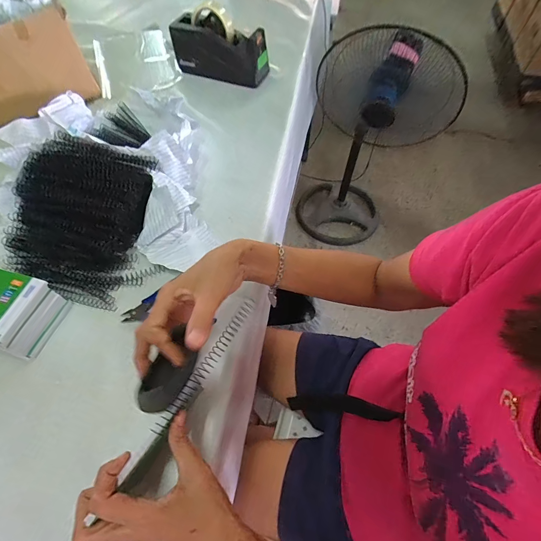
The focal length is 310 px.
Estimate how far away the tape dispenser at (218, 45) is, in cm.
69.6
